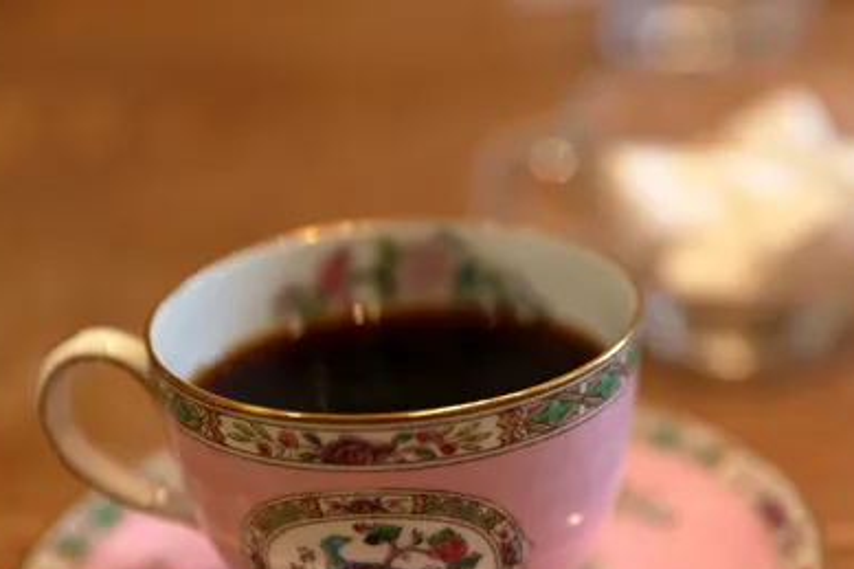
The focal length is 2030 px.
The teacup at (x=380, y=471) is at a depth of 340 mm.
